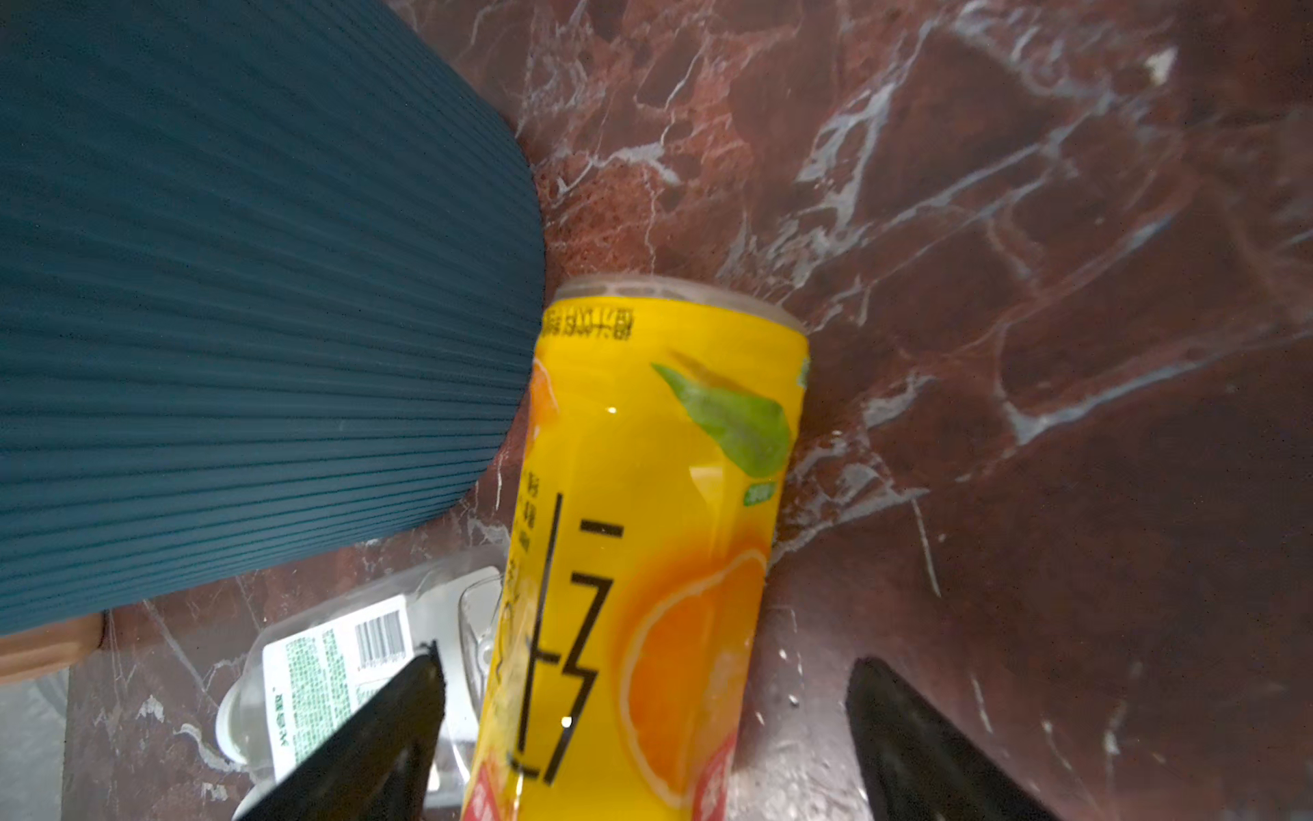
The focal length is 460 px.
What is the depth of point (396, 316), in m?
0.121
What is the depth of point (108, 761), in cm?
37.7
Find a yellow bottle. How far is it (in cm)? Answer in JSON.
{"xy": [660, 462], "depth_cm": 8.6}
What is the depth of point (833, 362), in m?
0.124
